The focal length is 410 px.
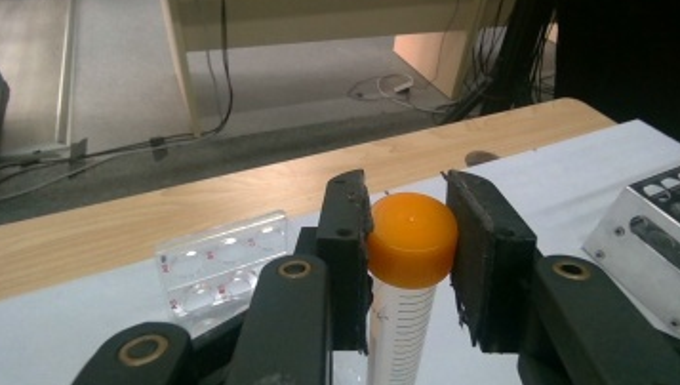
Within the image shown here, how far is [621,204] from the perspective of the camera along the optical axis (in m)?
0.310

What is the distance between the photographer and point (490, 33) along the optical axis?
174.8 cm

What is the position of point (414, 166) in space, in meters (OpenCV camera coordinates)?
(0.083, -0.029, 0.459)

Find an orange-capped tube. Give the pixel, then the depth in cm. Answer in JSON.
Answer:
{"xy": [404, 286], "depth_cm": 9.3}

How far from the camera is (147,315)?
0.286 meters

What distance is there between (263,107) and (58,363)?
5.289 feet

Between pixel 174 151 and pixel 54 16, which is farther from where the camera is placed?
pixel 54 16

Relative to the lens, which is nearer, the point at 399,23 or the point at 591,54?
the point at 591,54

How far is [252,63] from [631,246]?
6.692 ft

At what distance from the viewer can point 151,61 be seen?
2.047m

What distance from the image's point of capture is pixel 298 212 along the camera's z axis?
15.55 inches

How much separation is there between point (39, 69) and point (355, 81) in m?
1.405

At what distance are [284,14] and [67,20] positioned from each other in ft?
5.396

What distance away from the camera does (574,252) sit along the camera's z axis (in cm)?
34.8

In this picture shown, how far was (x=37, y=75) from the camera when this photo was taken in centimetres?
185.1

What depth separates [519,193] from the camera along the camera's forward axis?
15.88 inches

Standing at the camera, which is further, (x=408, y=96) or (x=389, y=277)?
(x=408, y=96)

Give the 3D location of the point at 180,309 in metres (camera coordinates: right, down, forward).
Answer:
(-0.084, 0.062, 0.220)
